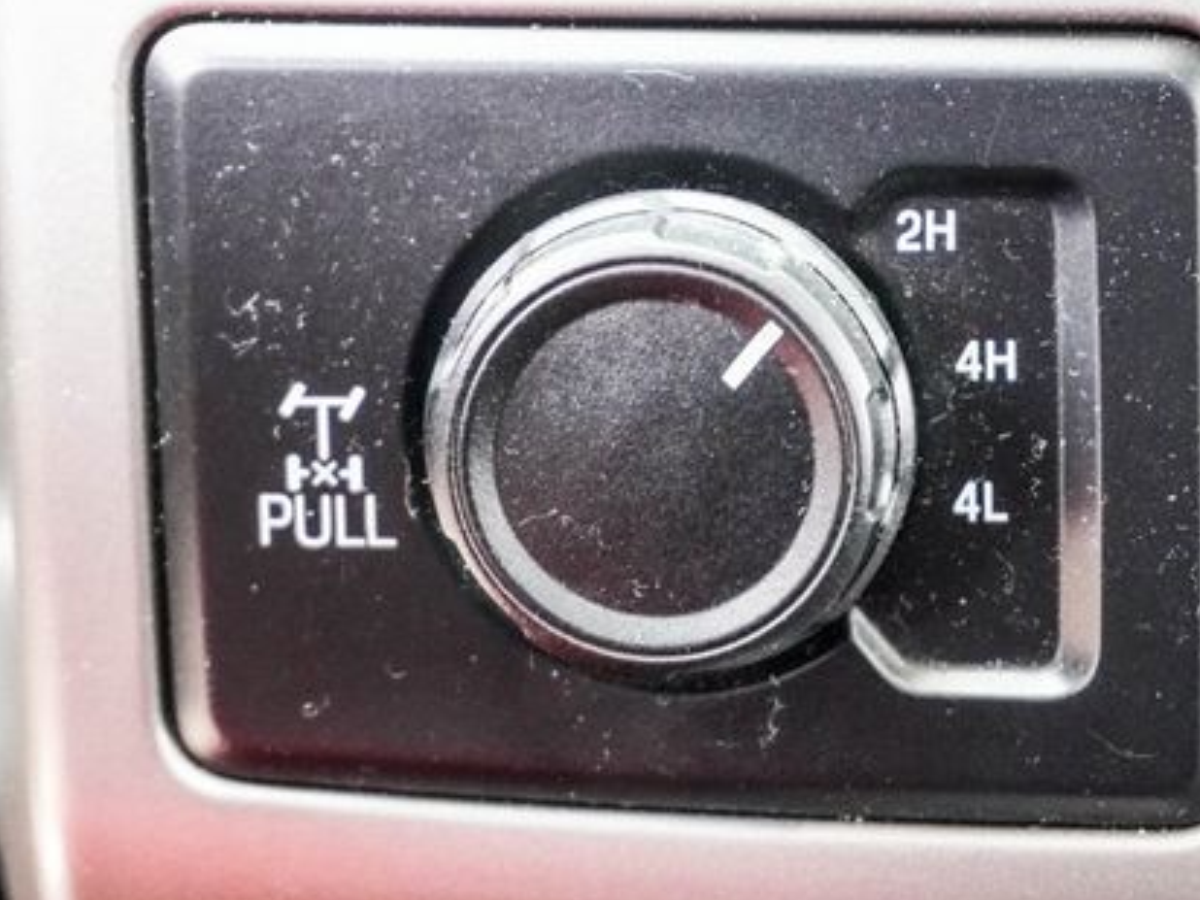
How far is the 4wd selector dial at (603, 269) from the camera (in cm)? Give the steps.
Edges: (421, 431), (916, 431)
Actual span ≈ 4.1 cm
Span in the image = 916 − 421 = 495 px
Focal length ≈ 3780 px
Distance = focal length × actual span ÷ span in the image = 3780 × 4.1 ÷ 495 = 31.3 cm
